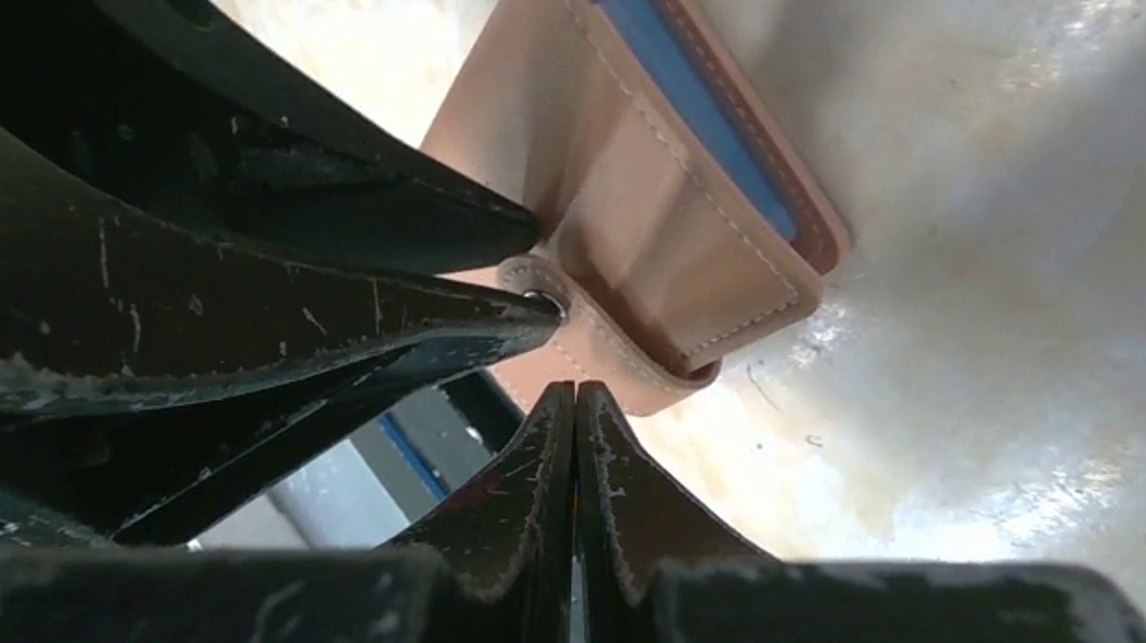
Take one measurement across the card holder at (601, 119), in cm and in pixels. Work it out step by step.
Actual span ≈ 7.3 cm
Opposite edges: (488, 20), (718, 361)
Span in pixels = √((718 − 488)² + (361 − 20)²) = 411 px
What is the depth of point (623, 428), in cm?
11.8
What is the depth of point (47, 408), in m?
0.06
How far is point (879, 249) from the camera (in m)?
0.12
